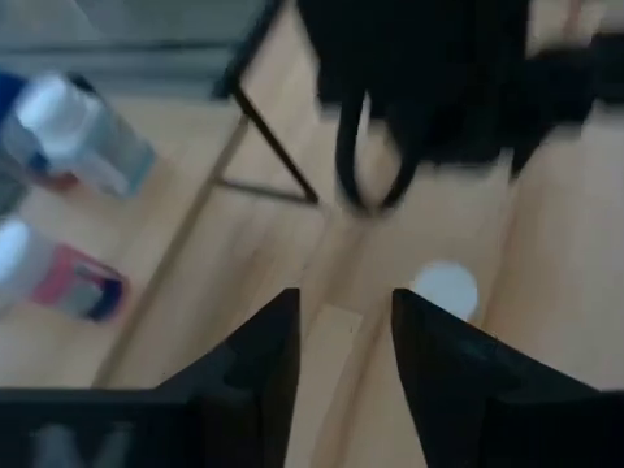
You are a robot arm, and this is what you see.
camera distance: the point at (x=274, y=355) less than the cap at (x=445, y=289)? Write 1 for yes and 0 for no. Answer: 1
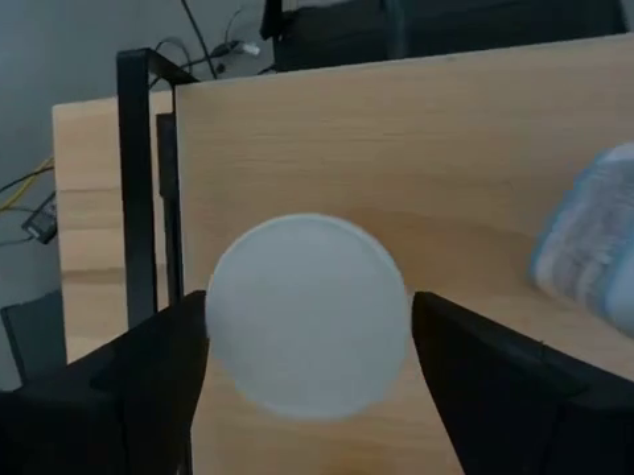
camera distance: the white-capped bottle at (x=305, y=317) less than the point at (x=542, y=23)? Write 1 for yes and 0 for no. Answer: 1
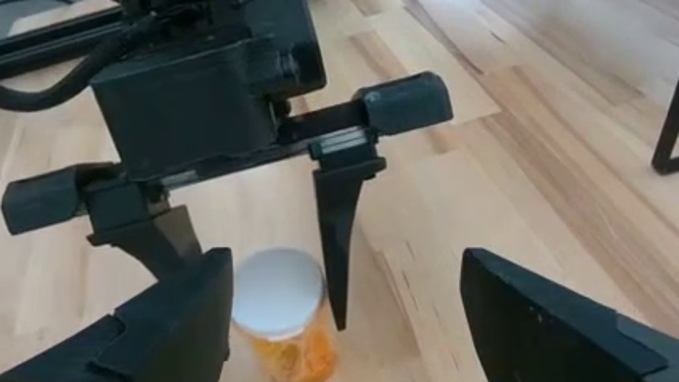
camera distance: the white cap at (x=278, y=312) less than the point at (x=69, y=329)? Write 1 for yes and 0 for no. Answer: 1
